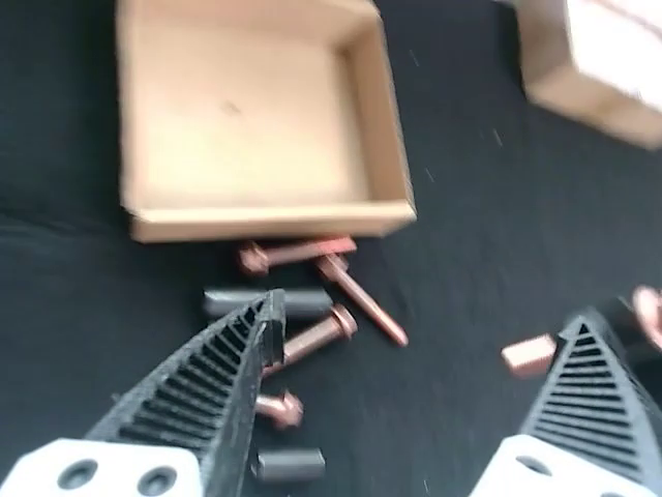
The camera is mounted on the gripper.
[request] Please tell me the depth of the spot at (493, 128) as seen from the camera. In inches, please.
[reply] 17.3 inches or so.
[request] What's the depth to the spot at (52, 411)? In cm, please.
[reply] The depth is 22.5 centimetres.
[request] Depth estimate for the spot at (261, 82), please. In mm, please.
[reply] That's 362 millimetres.
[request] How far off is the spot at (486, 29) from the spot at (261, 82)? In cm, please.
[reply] I'd say 29.0 centimetres.
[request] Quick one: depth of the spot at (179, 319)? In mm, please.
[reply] About 265 millimetres from the camera.
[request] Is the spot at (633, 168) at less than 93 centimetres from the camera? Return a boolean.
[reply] true
